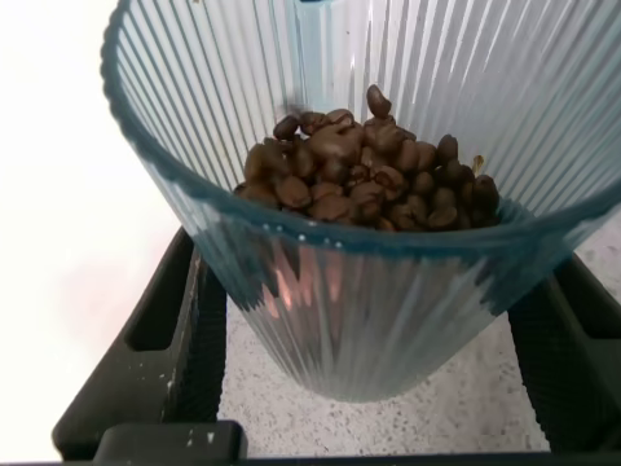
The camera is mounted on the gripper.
Operator: 20 centimeters — is the surface at [88, 273] closer than that to the camera?
Robot: no
Operator: How far into the scene is the surface at [259, 351], counting from the camera?
Robot: The surface at [259, 351] sits about 39.3 centimeters away.
Operator: From this vantage point, how far off is the surface at [157, 378]?
Robot: Roughly 7.0 centimeters from the viewpoint.
Operator: distance from camera to the surface at [133, 332]?
Robot: Somewhere near 8.0 centimeters.
Operator: Please give distance of the surface at [454, 410] from the surface at [88, 273].
Robot: Estimated: 30.5 centimeters.
Operator: Distance of the surface at [454, 410] from the lens?
Robot: About 26.0 centimeters from the camera.
Operator: Is the surface at [140, 259] further away from the camera than the surface at [185, 413]?
Robot: yes
